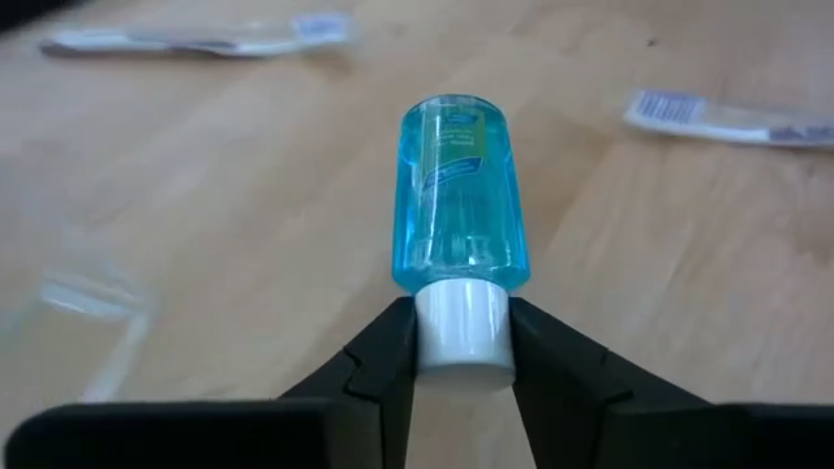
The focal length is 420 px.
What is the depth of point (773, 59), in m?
0.24
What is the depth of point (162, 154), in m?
0.20
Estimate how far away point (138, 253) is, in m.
0.17
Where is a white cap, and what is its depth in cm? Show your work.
Location: (464, 343)
Opposite edges: (464, 279), (466, 389)
Span in pixels = √((466 − 464)² + (389 − 279)²) = 110 px
Physical span ≈ 2.5 cm
Distance from the camera = focal length × physical span ÷ span in pixels = 420 × 2.5 ÷ 110 = 9.5 cm
